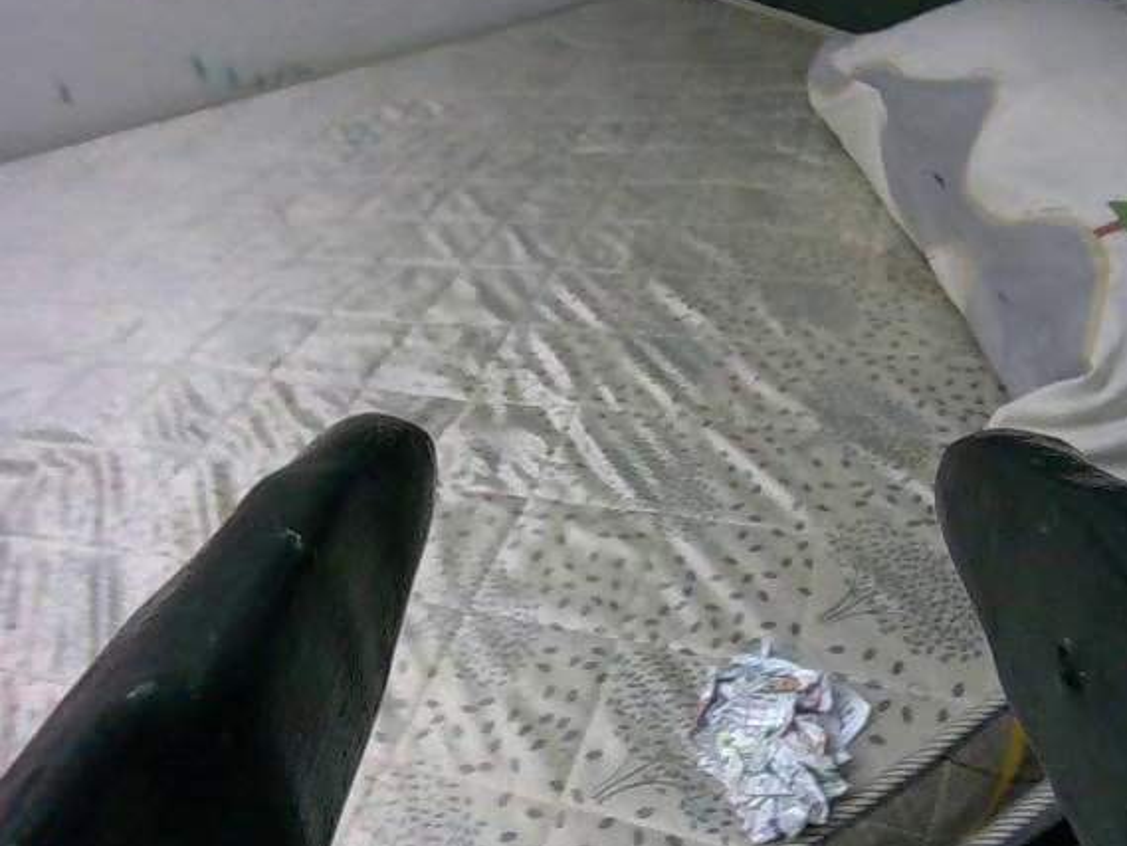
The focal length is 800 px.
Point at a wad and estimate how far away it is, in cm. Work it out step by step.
Pixel: (777, 740)
Edges: (747, 829), (797, 665)
Size in pixels = √((797 − 747)² + (829 − 665)²) = 171 px
Physical size ≈ 8.1 cm
Distance from the camera = focal length × physical size ÷ size in pixels = 800 × 8.1 ÷ 171 = 37.9 cm
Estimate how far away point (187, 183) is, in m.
1.026
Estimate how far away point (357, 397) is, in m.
0.661
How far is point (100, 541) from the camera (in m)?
0.575
